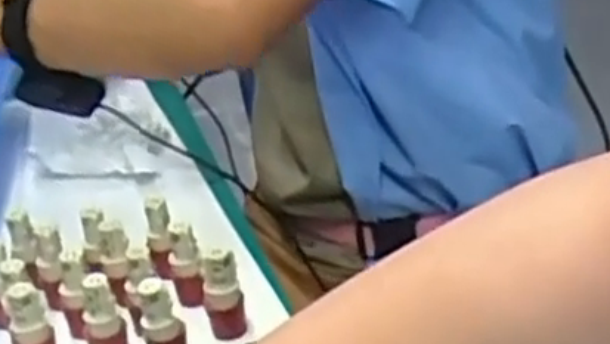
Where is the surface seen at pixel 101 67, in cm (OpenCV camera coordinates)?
(-14.8, -7.6, 72.9)

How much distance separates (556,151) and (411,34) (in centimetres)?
17.1

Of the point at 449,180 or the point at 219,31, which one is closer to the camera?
the point at 219,31

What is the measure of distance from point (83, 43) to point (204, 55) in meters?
0.089

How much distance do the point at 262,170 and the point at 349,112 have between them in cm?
17.5

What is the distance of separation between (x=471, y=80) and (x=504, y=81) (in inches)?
1.38

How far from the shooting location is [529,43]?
864 mm

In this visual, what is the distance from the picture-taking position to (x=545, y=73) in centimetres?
86.9

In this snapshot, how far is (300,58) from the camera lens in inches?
34.62

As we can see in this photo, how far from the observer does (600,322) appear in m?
0.352

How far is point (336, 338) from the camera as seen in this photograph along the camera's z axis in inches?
14.37

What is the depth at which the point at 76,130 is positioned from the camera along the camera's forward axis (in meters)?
0.852

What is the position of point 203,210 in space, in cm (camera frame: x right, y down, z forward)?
(-7.8, 3.0, 76.8)

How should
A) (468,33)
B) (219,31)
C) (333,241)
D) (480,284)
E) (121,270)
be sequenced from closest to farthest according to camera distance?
(480,284), (121,270), (219,31), (468,33), (333,241)

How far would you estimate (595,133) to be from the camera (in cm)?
86.5

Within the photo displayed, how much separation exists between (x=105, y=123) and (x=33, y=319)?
331 millimetres

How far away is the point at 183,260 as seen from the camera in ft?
1.933

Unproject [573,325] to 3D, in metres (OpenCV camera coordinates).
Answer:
(0.097, 0.055, 0.353)

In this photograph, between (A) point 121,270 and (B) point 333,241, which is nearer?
(A) point 121,270

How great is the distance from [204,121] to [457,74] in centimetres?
32.5

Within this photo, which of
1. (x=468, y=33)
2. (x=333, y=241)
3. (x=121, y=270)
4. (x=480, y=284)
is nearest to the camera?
(x=480, y=284)

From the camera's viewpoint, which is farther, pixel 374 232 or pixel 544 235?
pixel 374 232

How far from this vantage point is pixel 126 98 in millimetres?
843
